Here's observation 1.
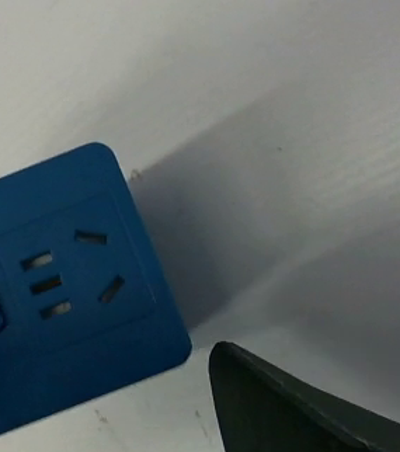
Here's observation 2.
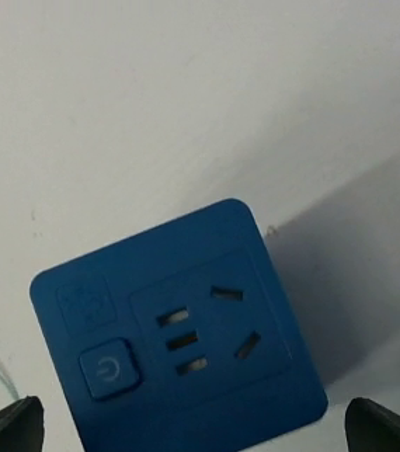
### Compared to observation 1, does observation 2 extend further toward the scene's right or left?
left

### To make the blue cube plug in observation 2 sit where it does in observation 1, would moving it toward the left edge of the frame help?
yes

